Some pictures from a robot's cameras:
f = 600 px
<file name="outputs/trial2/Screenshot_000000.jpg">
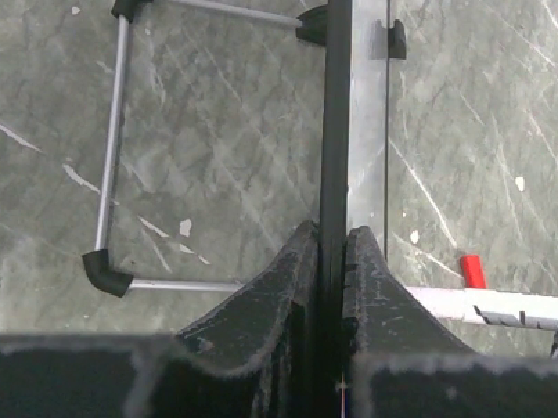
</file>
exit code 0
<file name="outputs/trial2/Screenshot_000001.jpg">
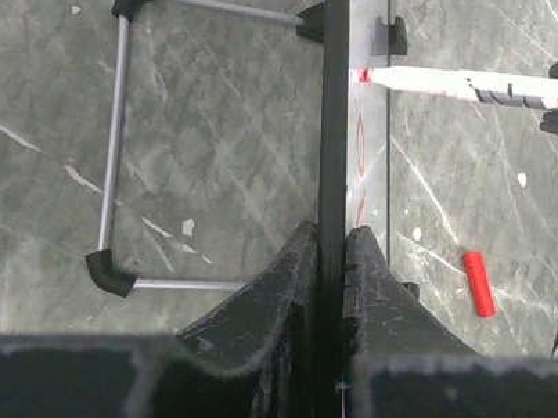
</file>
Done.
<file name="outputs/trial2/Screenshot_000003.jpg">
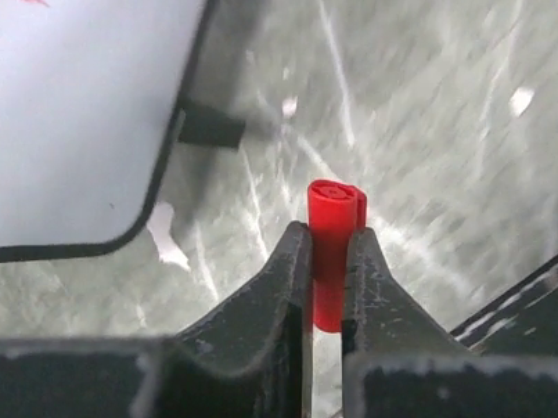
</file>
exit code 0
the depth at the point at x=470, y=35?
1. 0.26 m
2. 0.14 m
1
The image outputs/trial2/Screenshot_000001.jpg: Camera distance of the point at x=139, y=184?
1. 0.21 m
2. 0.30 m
2
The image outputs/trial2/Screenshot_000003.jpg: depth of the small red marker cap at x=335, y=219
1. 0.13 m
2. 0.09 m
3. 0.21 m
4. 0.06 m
1
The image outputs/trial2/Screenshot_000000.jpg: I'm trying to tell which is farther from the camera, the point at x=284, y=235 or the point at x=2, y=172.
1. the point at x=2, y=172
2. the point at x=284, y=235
2
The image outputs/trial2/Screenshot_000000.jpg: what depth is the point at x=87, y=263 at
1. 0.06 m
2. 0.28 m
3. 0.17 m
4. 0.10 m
2
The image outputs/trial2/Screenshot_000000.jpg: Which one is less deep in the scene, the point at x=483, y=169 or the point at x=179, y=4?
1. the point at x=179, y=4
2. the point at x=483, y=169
1
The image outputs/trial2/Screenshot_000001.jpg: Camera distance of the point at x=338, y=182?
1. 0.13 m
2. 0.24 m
1
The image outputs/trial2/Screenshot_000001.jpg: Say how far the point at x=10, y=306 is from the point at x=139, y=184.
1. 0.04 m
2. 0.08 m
2
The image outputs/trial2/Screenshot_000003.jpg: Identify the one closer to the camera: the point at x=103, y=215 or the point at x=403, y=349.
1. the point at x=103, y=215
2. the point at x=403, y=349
2
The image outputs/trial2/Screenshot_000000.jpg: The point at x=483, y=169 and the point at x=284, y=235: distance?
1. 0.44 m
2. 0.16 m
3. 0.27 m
2
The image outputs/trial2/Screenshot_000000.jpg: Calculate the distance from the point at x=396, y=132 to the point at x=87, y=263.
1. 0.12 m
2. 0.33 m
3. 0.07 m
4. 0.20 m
4
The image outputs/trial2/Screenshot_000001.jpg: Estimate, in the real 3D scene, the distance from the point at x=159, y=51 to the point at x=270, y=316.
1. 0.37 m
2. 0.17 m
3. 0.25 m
3
